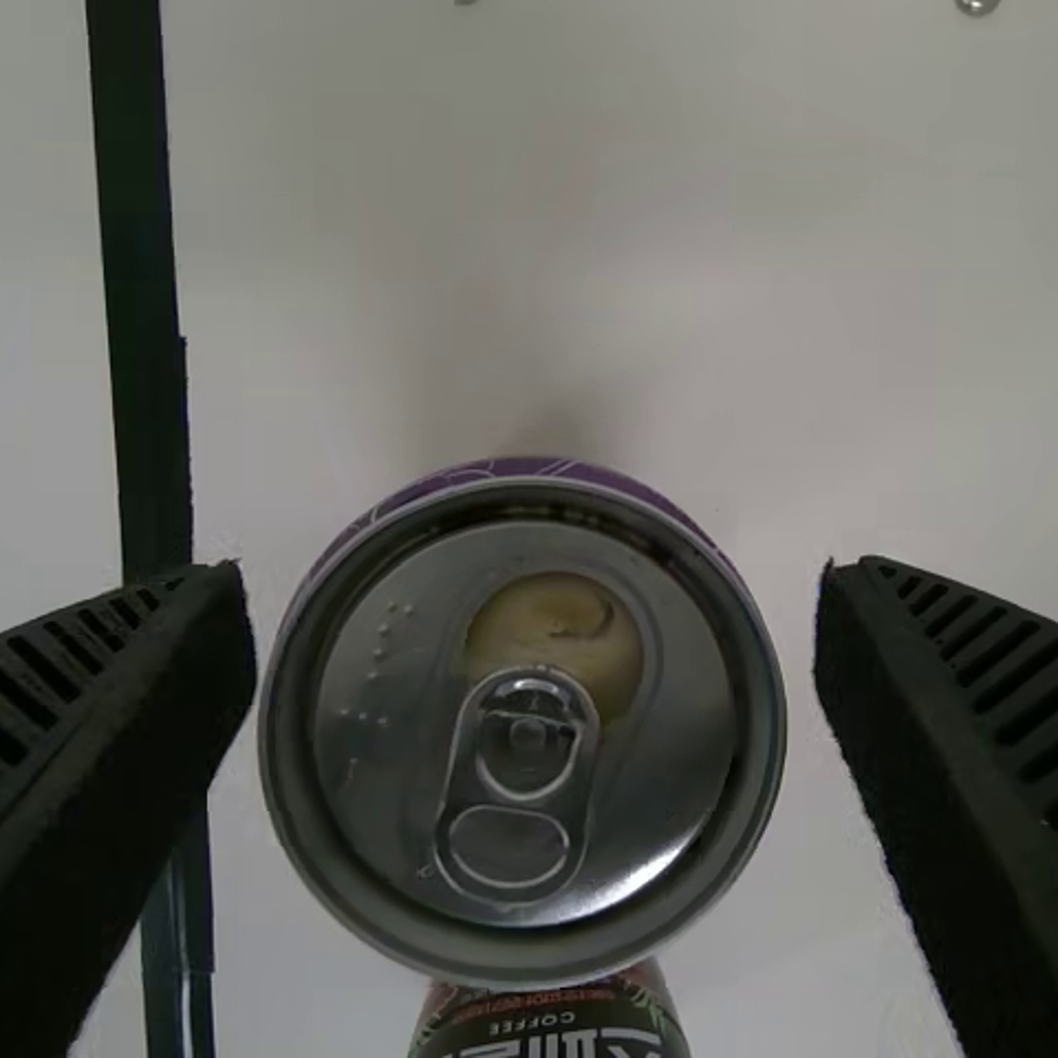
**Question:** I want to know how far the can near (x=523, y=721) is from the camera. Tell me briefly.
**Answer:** From the viewpoint of this photo, the can near (x=523, y=721) is 3.5 inches away.

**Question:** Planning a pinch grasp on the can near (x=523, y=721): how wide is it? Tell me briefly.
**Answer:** From the image, the width of the can near (x=523, y=721) is estimated at 2.2 inches.

